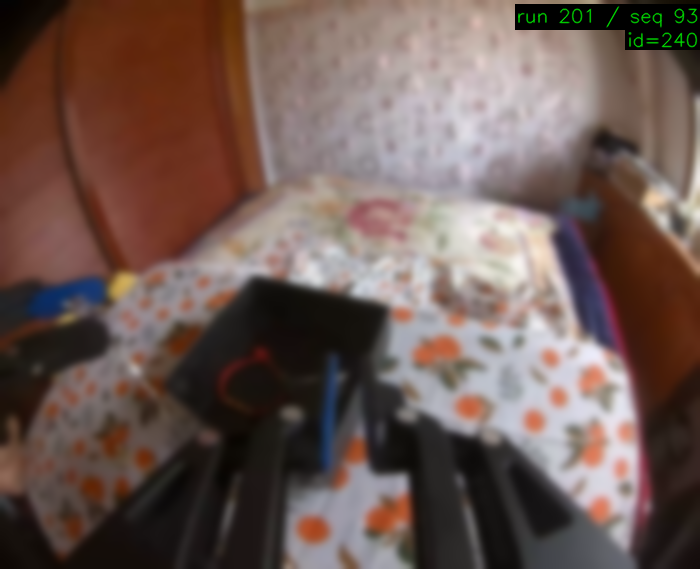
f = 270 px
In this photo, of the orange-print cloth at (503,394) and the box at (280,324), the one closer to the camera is the orange-print cloth.
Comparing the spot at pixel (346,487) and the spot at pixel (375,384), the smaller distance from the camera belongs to the spot at pixel (375,384).
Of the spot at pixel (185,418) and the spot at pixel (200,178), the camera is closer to the spot at pixel (185,418).
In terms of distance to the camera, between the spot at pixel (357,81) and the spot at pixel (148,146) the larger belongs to the spot at pixel (357,81).
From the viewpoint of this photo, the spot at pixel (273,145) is 74.9 inches away.
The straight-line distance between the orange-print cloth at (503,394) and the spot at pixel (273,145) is 90.0 inches.
